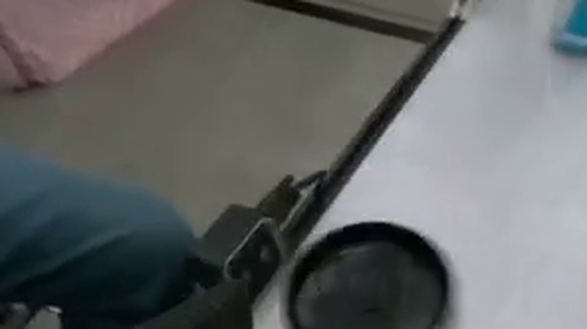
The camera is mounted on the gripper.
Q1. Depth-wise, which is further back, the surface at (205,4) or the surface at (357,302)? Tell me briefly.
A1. The surface at (205,4) sits farther back.

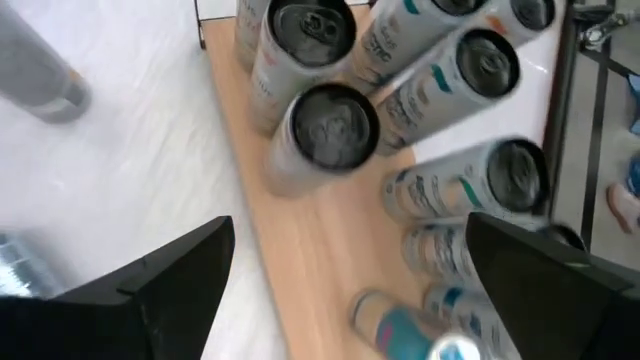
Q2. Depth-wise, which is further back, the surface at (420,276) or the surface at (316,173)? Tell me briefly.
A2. The surface at (420,276) sits farther back.

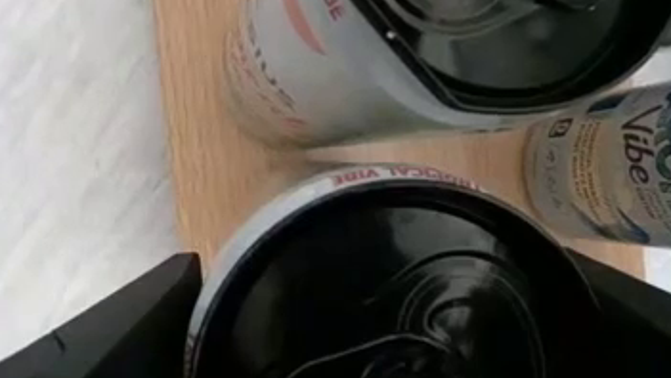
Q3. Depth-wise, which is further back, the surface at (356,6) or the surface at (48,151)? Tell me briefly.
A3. The surface at (48,151) sits farther back.

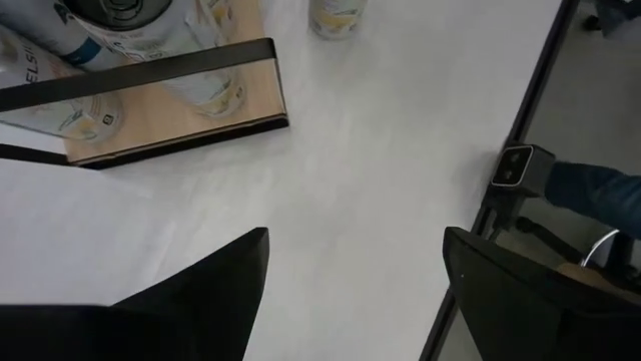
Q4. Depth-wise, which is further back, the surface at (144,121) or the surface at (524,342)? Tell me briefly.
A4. The surface at (144,121) sits farther back.

